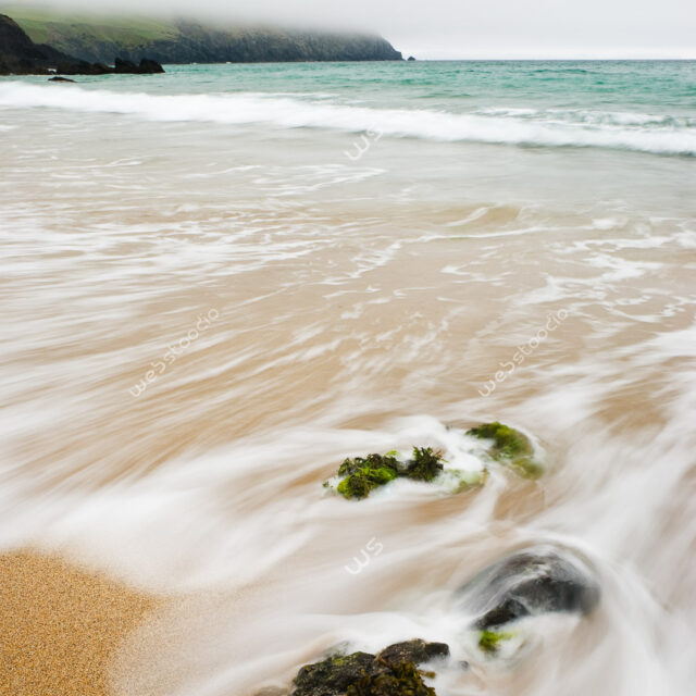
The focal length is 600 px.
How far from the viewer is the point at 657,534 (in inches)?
85.5

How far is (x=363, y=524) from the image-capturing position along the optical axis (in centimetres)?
218

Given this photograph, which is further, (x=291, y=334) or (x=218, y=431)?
(x=291, y=334)

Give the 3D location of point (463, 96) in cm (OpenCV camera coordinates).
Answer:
(445, -967, 2294)

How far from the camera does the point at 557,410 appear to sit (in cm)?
288

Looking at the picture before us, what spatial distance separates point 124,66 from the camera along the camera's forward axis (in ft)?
218

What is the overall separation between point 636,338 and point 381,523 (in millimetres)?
2302

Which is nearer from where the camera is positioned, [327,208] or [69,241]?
[69,241]

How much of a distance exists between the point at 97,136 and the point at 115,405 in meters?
13.4

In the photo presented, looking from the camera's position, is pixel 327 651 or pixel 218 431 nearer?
pixel 327 651

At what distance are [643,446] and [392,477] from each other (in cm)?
117

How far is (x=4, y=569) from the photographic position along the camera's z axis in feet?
6.31

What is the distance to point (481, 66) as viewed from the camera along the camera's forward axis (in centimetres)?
6481

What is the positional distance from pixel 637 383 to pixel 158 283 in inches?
130

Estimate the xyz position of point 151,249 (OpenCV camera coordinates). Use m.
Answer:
(-1.73, -0.87, 5.25)

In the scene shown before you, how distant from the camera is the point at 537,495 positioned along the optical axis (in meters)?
2.29

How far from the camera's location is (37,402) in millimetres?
2916

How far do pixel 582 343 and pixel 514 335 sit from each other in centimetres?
40

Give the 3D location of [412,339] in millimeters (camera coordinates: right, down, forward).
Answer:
(384, -48, 3549)

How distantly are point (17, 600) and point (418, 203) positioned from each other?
6140 mm

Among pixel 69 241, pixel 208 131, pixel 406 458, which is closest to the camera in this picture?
pixel 406 458

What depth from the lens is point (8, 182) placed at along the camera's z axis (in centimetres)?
809

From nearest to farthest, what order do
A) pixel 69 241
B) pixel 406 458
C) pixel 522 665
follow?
pixel 522 665
pixel 406 458
pixel 69 241
